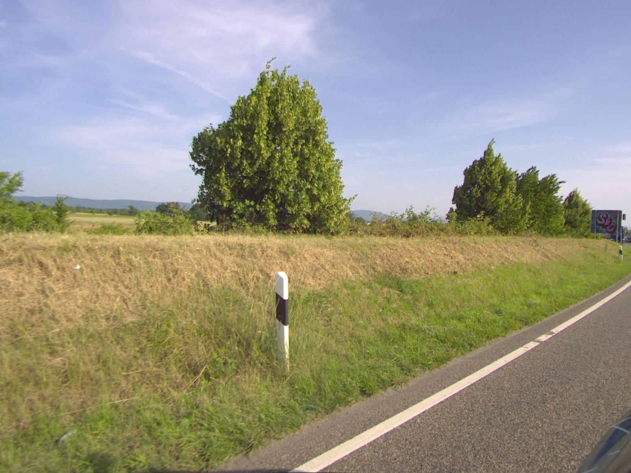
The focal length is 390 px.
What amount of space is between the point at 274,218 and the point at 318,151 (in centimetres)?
189

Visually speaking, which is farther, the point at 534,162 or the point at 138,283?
the point at 534,162

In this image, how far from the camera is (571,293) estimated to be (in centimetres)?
942

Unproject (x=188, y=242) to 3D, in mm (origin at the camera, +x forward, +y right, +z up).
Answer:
(5237, -1710, -80)

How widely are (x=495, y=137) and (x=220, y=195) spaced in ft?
57.6

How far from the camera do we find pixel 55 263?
3899 mm

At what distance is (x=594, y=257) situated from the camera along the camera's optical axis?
17358 mm

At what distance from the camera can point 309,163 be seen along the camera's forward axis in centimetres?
933

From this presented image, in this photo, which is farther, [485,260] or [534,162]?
[534,162]

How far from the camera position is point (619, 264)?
17.5m

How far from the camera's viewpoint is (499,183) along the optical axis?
20281mm

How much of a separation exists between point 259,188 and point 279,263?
392 centimetres

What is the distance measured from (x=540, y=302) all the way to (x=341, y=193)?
5.77 metres

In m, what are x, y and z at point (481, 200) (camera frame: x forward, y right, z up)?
(22.81, 9.62, 2.01)

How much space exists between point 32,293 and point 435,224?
45.9ft

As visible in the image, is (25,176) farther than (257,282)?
Yes

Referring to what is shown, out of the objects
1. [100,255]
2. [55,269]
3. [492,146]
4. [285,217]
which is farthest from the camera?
[492,146]

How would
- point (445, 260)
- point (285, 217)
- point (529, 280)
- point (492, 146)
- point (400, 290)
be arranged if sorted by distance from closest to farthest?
point (400, 290) < point (445, 260) < point (285, 217) < point (529, 280) < point (492, 146)

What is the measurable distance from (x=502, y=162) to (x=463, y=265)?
14.1m

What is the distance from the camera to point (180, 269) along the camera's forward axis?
179 inches

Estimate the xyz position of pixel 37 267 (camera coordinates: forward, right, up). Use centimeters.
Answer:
(381, -273, -29)

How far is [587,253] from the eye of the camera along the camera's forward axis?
1778cm

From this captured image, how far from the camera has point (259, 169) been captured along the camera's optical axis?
921 centimetres
